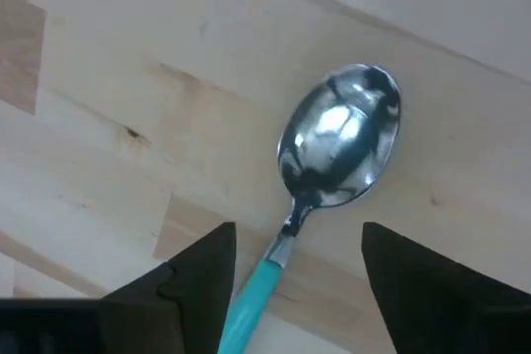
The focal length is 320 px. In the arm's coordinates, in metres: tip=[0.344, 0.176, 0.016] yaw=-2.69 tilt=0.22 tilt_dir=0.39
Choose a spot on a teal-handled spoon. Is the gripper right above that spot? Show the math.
Teal-handled spoon: at (320, 177)
Spot straight below the gripper: (307, 210)
Offset right in the picture ≈ 0.004 m
Offset up in the picture ≈ 0.016 m
Picture right, in the arm's axes = (cos(yaw), sin(yaw)) = (cos(-2.69), sin(-2.69)) = (-0.900, -0.436)
Picture up, in the arm's axes = (-sin(yaw), cos(yaw)) = (0.436, -0.900)
Move = offset right × picture right + offset up × picture up = 0.004 × (-0.900, -0.436) + 0.016 × (0.436, -0.900) = (0.003, -0.016) m
Target = tip + move = (0.344, 0.176) + (0.003, -0.016) = (0.347, 0.160) m
Distance to move = √(0.003² + (-0.016)²) = 0.016 m
Lined up (within 0.02 m)? 0.016 < 0.02, so yes
